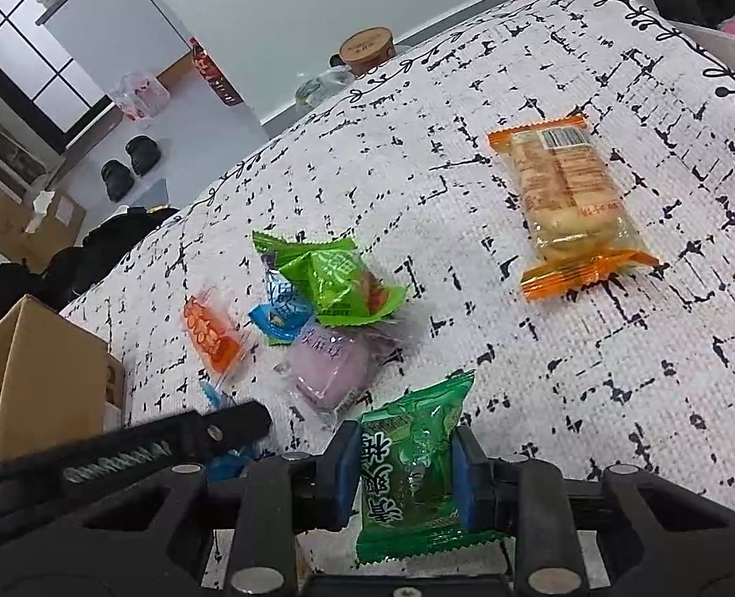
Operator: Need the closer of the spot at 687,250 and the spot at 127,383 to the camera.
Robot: The spot at 687,250
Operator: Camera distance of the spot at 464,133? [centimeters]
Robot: Approx. 27.7 cm
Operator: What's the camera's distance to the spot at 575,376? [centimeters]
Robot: Approx. 17.0 cm
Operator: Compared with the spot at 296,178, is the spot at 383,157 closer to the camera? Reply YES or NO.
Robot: YES
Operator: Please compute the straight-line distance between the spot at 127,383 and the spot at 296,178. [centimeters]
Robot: Approx. 18.9 cm
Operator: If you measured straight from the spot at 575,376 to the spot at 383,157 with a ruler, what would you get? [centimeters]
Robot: Approx. 17.5 cm
